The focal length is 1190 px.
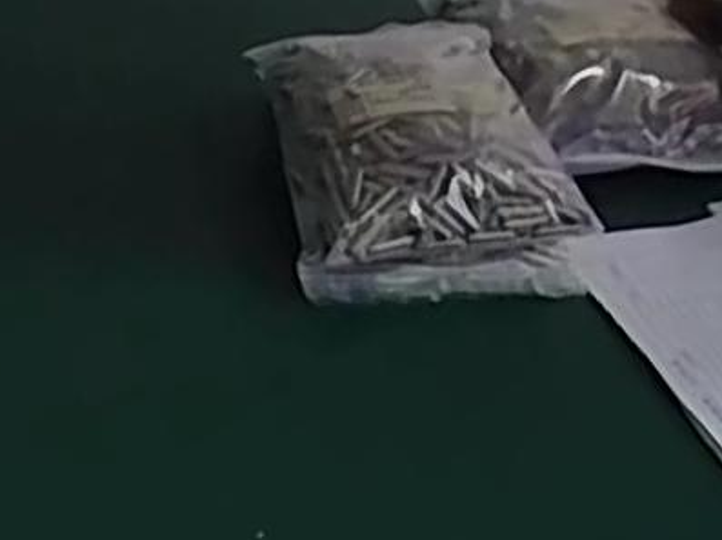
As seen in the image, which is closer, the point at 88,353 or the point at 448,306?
the point at 448,306

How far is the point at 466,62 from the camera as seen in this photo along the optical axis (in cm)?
66.9

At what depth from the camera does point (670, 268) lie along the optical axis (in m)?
0.619

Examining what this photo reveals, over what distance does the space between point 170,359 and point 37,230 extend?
0.115 meters

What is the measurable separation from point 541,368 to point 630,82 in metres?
0.218

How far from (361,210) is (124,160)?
0.182m

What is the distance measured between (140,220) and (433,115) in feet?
0.609

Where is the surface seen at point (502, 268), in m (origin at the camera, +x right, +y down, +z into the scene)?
(0.071, -0.001, 0.599)

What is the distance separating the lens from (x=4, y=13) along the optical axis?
0.690 meters

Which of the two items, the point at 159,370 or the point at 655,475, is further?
the point at 159,370

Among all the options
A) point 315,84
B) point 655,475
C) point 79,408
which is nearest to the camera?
point 655,475

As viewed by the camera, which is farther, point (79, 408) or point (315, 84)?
point (79, 408)

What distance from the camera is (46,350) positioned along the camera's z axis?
27.57 inches

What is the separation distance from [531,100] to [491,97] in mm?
71

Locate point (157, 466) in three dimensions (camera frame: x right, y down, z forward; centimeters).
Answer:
(-11.8, 11.4, 68.6)

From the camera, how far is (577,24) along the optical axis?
0.737 metres

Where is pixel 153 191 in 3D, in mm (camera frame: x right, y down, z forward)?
(-118, -44, 673)

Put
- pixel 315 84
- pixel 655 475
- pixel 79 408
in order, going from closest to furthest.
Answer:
pixel 655 475 → pixel 315 84 → pixel 79 408

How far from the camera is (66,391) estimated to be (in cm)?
69.6

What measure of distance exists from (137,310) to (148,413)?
60 millimetres

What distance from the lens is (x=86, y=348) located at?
69.6 centimetres

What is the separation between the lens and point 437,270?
58.7 cm

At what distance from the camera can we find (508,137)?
603 mm
